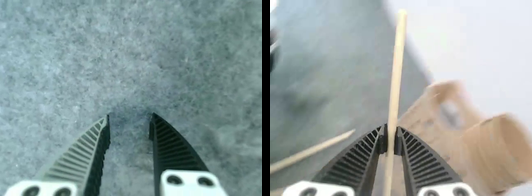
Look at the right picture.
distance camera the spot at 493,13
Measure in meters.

about 0.412 m

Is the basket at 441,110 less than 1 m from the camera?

yes

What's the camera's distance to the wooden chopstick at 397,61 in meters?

about 0.126 m

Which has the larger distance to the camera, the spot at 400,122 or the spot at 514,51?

the spot at 514,51

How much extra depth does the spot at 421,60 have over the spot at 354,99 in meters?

about 0.203 m

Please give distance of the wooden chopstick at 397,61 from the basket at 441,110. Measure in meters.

about 0.398 m

